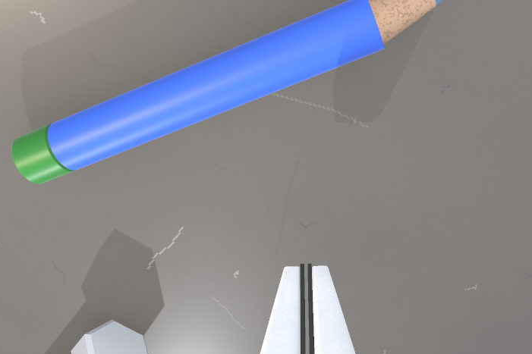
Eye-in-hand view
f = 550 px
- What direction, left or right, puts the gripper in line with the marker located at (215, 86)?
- Left
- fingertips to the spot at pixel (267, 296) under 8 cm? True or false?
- True
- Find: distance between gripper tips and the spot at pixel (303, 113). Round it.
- Approximately 2 in
